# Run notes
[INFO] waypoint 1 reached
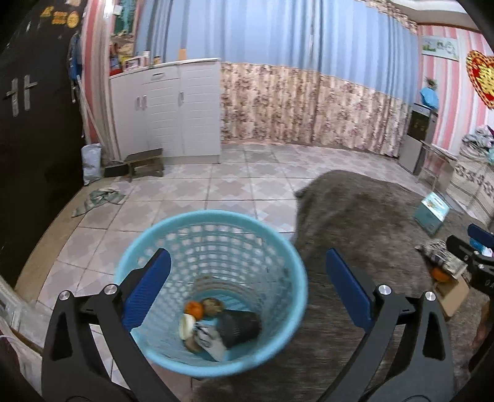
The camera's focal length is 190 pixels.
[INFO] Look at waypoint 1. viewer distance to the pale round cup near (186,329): 0.31 m
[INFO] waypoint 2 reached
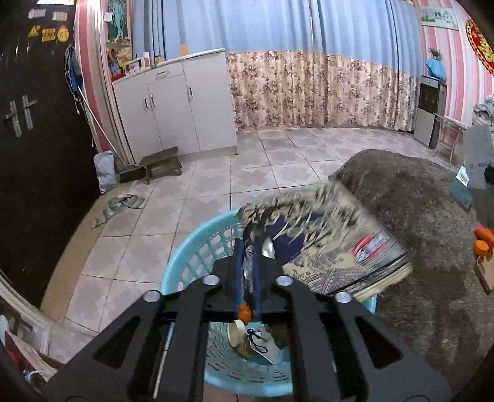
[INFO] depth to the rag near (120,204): 1.20 m
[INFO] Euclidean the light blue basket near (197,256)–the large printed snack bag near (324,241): 0.19 m
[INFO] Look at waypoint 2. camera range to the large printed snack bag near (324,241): 0.12 m
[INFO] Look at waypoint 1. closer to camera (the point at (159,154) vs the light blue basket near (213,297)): the light blue basket near (213,297)
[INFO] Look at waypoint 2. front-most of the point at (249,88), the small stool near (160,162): the small stool near (160,162)
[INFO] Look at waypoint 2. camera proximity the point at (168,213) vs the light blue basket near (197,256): the light blue basket near (197,256)
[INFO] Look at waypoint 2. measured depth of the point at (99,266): 0.78 m
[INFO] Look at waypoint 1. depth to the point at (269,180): 1.48 m
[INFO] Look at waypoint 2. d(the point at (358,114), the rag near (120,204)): 2.80 m
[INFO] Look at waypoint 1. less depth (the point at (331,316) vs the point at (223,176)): the point at (331,316)
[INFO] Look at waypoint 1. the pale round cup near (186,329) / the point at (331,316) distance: 0.29 m
